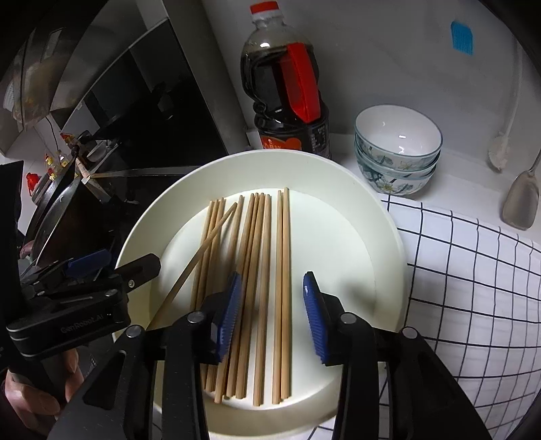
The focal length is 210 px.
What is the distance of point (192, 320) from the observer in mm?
71

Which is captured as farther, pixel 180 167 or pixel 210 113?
pixel 180 167

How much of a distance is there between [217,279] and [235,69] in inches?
12.97

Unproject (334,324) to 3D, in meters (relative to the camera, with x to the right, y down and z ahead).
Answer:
(0.024, 0.037, 0.073)

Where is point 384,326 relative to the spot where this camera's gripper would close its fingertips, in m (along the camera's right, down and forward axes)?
(0.084, 0.036, 0.000)

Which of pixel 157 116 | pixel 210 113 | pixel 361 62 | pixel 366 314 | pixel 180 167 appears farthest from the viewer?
pixel 180 167

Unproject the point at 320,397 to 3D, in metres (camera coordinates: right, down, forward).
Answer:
(0.040, 0.135, 0.126)

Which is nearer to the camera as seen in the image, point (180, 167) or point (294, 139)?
point (294, 139)

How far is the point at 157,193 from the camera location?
0.403 meters

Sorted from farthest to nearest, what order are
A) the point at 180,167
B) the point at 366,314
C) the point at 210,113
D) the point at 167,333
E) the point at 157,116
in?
the point at 180,167 → the point at 157,116 → the point at 210,113 → the point at 366,314 → the point at 167,333

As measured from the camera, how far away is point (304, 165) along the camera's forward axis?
0.228 meters

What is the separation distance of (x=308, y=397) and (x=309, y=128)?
284mm

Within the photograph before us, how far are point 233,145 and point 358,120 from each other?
0.726 ft

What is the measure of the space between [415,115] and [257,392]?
0.368 metres

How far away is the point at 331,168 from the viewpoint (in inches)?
8.05

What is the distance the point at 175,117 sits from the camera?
11.62 inches

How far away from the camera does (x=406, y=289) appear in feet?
0.387

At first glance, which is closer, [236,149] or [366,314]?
[366,314]

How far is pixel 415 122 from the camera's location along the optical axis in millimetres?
198

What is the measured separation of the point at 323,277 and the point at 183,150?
0.346 m

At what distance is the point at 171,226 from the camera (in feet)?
0.876

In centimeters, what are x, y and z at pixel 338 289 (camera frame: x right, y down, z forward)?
(6.4, 5.7, 18.9)

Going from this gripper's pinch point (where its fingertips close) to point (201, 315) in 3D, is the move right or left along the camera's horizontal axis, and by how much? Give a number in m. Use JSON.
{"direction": "left", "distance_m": 0.029}

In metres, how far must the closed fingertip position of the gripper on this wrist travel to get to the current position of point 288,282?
0.077

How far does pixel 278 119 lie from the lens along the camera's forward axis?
0.229 meters

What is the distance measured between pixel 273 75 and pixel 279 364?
29.2 cm

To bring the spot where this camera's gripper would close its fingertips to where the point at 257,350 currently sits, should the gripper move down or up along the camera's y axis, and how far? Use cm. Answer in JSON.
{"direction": "down", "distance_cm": 7.4}
